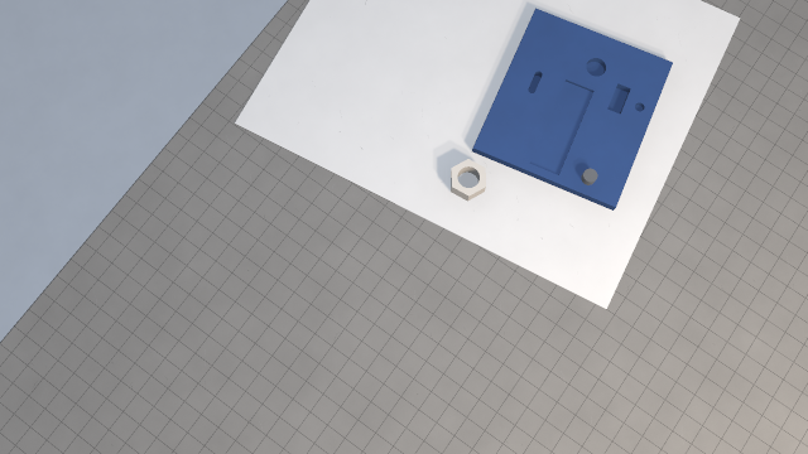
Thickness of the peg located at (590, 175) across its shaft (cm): 1.3
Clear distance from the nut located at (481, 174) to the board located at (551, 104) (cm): 1.4
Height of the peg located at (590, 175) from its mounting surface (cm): 1.0
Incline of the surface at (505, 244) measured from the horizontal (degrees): 0
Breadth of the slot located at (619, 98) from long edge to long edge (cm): 1.3
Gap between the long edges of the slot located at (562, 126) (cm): 3.0
